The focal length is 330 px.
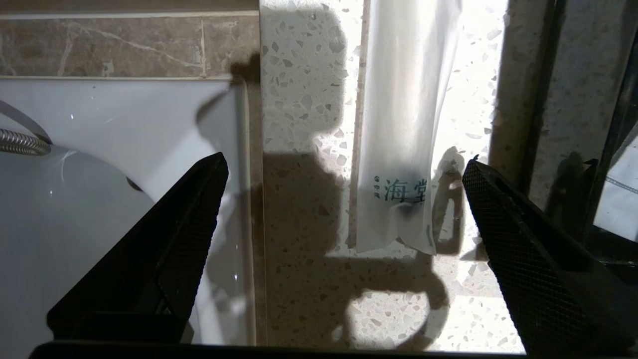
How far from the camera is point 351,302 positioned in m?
0.157

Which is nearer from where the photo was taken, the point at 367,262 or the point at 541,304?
the point at 541,304

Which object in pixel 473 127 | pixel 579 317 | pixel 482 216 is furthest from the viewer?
pixel 473 127

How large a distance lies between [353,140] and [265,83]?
0.144 feet

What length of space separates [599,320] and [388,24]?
11.4cm

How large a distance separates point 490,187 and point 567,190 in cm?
5.1

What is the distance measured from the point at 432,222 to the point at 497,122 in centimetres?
5.0

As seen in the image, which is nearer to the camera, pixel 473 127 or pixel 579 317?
pixel 579 317

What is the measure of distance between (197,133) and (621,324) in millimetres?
454

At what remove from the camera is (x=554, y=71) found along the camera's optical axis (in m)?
0.124

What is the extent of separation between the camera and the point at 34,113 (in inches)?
18.11

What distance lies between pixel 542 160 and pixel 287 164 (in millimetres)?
105

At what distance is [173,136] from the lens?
0.444 meters

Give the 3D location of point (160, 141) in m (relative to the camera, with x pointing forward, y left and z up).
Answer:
(0.446, 0.222, 0.053)

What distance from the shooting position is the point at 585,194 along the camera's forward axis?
5.11 inches

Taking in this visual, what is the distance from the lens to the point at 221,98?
0.442 m

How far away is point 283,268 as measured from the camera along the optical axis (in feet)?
0.508

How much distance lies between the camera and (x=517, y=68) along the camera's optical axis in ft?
0.423

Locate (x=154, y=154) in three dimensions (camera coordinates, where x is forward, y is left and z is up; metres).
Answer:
(0.448, 0.231, 0.036)

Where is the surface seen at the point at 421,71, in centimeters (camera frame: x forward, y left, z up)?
(13.0, -4.1, 4.4)

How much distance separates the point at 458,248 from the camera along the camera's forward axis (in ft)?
0.483

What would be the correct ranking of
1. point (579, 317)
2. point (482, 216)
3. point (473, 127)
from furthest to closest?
point (473, 127) > point (482, 216) > point (579, 317)
